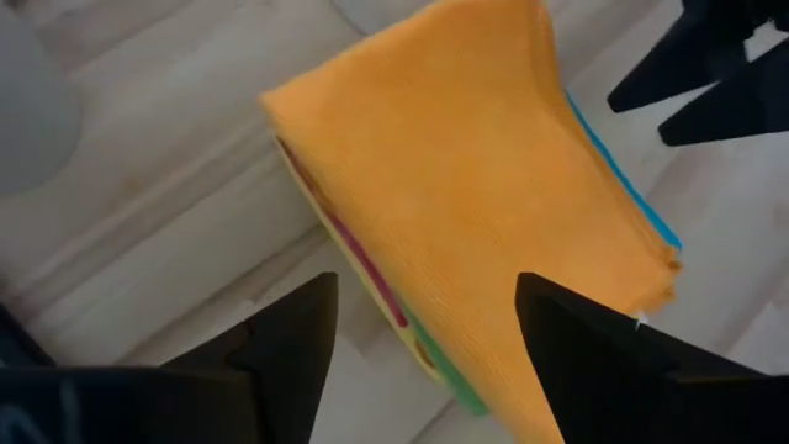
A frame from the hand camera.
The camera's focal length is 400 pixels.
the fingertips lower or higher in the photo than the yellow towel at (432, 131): lower
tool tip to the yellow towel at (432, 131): 10 cm
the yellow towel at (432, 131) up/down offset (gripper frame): up by 3 cm
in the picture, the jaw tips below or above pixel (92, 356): above
